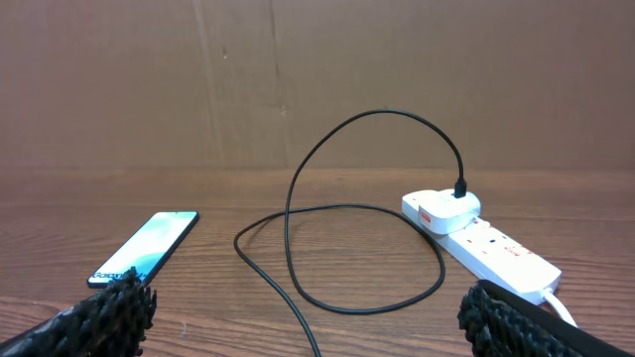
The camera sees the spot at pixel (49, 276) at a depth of 15.9 in.
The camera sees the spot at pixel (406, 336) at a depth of 11.3 in.
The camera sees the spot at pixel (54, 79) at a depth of 26.3 in.
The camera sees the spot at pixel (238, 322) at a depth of 12.5 in.
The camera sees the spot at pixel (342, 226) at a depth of 18.0 in.
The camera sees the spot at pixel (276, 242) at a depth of 17.1 in.
